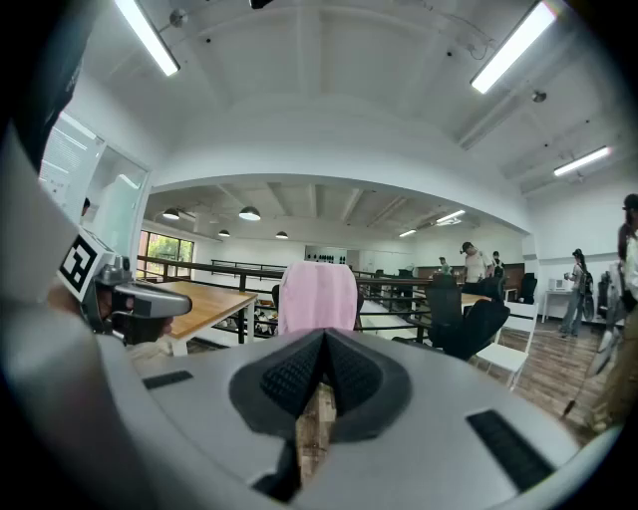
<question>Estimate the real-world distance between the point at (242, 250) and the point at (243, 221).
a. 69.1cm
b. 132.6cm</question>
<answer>b</answer>
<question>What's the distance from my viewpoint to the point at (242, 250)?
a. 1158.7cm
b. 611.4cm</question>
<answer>b</answer>
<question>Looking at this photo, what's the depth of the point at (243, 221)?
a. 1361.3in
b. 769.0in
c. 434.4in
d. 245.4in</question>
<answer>d</answer>
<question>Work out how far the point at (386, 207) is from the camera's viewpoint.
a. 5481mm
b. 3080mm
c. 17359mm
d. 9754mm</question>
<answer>a</answer>
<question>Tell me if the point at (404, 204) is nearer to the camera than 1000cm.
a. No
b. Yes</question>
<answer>b</answer>
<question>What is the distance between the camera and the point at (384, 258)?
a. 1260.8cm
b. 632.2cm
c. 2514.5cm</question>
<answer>b</answer>
